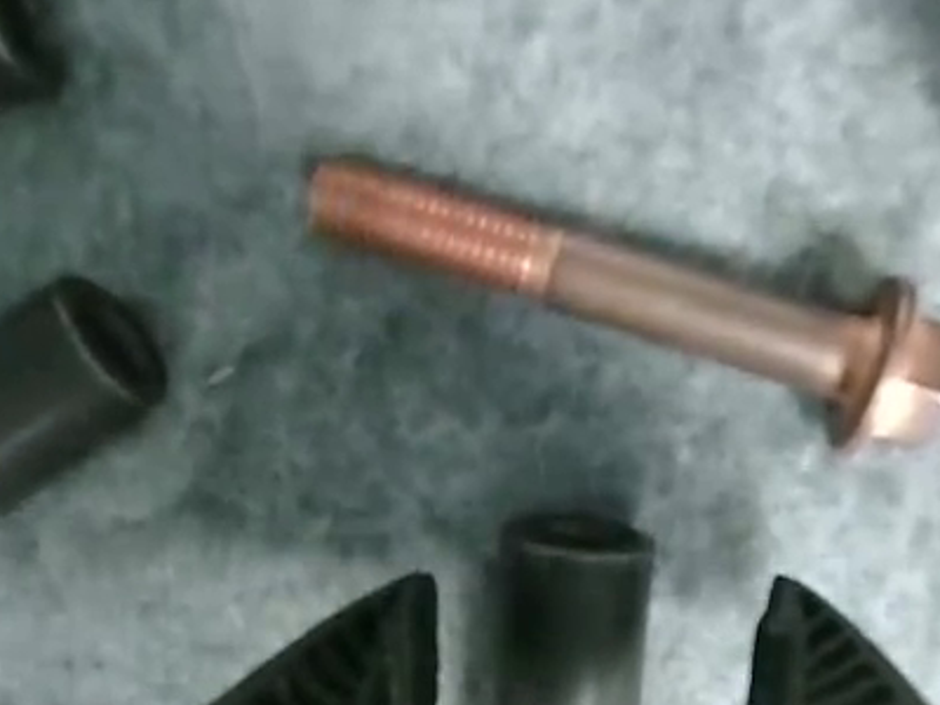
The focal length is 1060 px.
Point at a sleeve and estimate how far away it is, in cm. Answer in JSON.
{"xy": [567, 673], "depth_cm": 11.5}
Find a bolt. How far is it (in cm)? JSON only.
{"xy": [654, 294], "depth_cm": 11.4}
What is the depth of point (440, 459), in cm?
12.5
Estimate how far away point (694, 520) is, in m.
0.125
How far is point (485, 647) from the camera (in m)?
0.127
